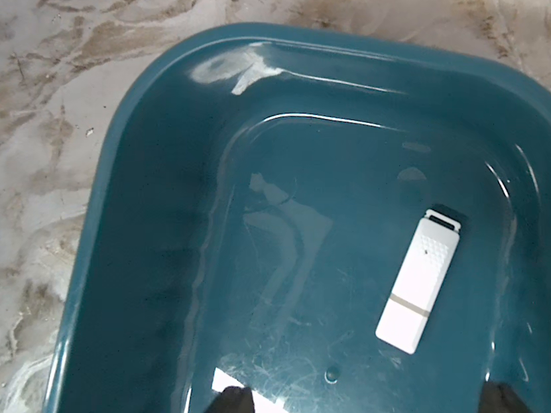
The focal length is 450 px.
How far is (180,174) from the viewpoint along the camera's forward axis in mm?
192

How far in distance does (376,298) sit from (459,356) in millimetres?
41

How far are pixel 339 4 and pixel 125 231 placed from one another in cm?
12.9

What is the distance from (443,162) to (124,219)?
0.413 ft

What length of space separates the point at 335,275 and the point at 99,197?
9.7 cm

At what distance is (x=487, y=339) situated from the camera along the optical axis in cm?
18.1

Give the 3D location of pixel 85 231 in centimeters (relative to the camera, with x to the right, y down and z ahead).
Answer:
(-5.9, 0.6, 16.3)

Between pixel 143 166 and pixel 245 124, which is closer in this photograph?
pixel 143 166

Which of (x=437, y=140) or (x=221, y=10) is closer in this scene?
(x=437, y=140)

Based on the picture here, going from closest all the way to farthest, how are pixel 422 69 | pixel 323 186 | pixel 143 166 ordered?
pixel 422 69 < pixel 143 166 < pixel 323 186

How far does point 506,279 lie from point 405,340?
0.049 metres

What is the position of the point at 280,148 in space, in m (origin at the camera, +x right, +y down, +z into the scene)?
(0.004, -0.025, 0.206)

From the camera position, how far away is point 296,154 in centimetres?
20.4

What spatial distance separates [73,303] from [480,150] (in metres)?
0.159

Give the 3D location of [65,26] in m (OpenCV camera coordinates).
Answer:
(-0.103, -0.086, 0.245)

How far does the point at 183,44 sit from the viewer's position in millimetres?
152

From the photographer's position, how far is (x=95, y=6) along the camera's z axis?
24.0cm

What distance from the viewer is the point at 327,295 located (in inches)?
7.96

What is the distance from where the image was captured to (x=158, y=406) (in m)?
0.217

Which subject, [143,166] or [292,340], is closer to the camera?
[143,166]

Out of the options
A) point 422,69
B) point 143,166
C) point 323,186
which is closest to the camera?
point 422,69

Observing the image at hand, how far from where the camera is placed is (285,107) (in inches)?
8.00

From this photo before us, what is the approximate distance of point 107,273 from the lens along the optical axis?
0.560 feet
